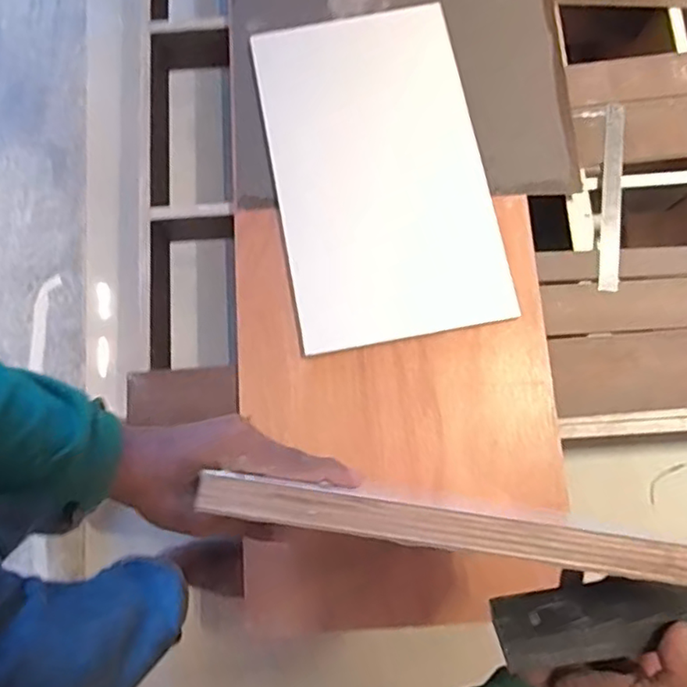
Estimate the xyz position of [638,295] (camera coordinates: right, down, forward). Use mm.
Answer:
(454, -75, 939)

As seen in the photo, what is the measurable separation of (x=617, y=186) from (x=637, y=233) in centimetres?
11.4

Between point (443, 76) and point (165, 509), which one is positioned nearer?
point (165, 509)

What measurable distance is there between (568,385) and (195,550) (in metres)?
0.733

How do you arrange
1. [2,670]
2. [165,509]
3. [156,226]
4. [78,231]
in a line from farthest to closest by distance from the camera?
[78,231] > [156,226] > [2,670] > [165,509]

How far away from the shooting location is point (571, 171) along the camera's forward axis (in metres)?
0.967

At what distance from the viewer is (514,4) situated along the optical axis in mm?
1000

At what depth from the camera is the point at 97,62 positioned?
137.5 centimetres

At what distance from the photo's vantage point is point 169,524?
409 millimetres

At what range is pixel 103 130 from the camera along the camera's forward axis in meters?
1.321

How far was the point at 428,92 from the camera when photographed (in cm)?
102.2

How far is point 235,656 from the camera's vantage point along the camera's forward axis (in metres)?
1.098

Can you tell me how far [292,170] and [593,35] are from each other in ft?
1.985

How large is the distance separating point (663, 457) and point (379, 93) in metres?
0.883

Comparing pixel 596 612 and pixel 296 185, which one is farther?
pixel 296 185

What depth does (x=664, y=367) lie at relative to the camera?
917mm

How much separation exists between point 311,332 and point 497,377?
0.287 m

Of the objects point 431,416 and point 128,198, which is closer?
point 431,416

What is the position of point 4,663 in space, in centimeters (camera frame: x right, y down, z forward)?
(-26.3, 24.7, 47.3)

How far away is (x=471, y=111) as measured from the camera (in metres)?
1.008

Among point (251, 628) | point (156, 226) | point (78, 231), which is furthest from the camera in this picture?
point (78, 231)

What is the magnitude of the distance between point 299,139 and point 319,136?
0.036 m

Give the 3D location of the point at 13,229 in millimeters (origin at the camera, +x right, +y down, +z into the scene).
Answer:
(-720, -250, 1305)
